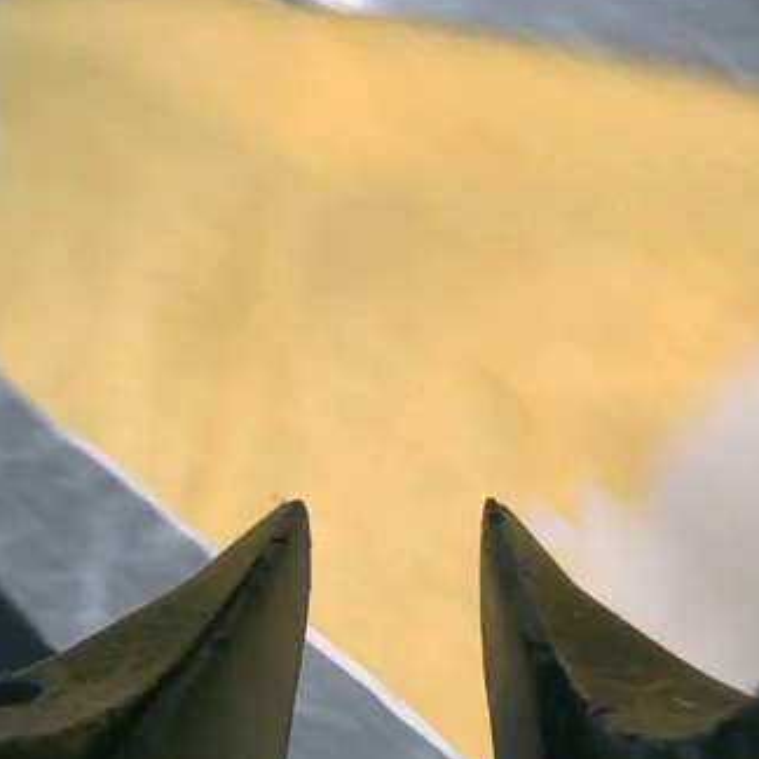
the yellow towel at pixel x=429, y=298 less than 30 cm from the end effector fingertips yes
